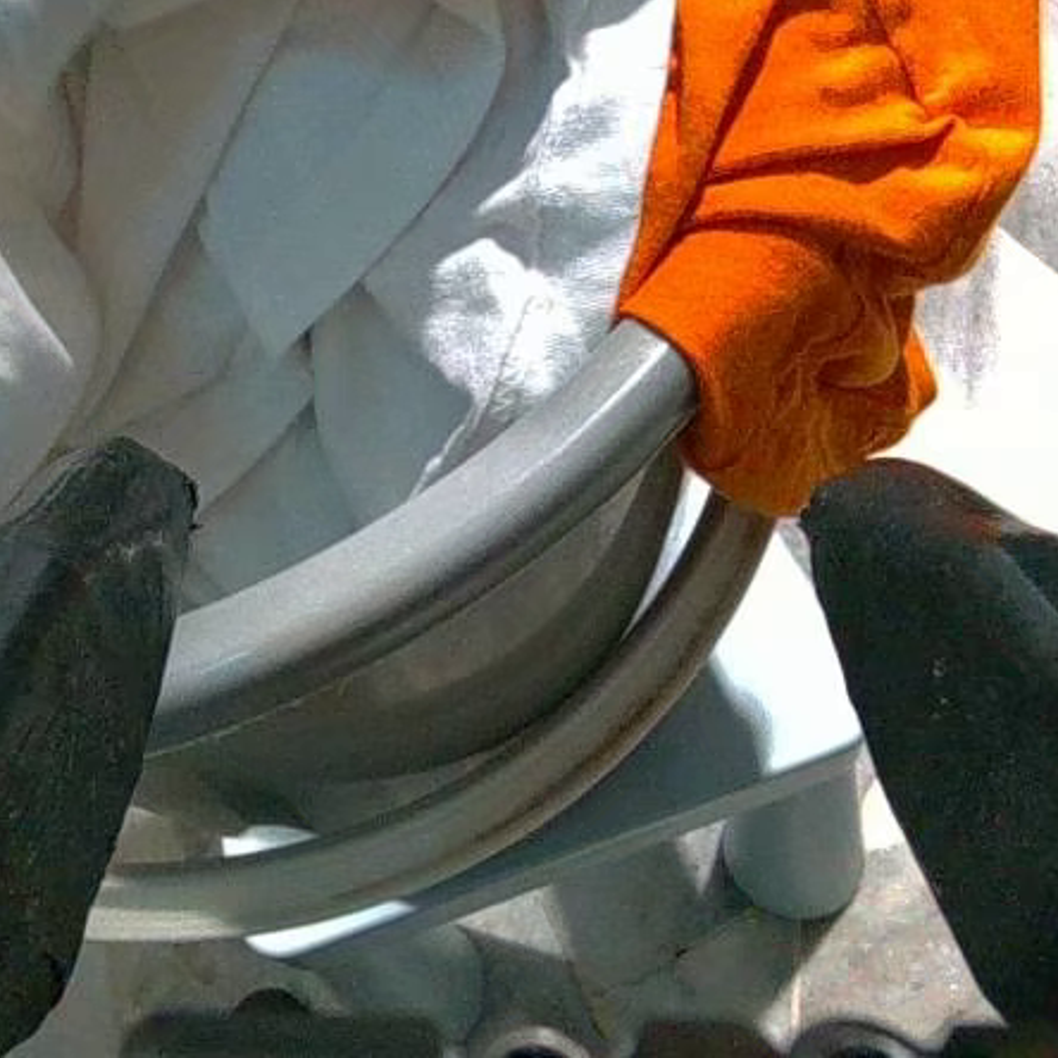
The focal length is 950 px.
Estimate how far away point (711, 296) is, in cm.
13.5
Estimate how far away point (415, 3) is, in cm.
15.2
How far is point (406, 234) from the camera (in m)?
0.163
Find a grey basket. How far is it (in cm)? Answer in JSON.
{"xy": [453, 523], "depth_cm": 12.7}
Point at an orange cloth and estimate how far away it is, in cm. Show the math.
Position in the image: (835, 201)
Edges: (650, 176), (990, 233)
Apparent span = √((990 - 650)² + (233 - 176)²) = 345 px
Actual span ≈ 5.1 cm
Depth = focal length · actual span / apparent span = 950 · 5.1 / 345 = 14.0 cm
